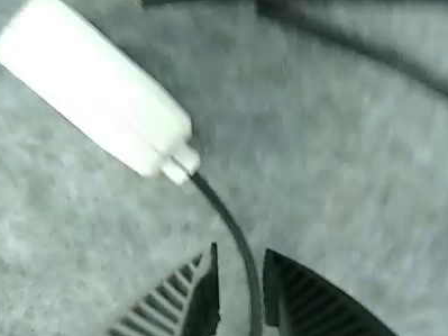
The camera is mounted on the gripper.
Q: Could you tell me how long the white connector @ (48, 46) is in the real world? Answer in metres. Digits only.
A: 0.056
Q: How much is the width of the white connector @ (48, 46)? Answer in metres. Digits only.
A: 0.020
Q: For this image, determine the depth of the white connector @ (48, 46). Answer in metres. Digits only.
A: 0.116
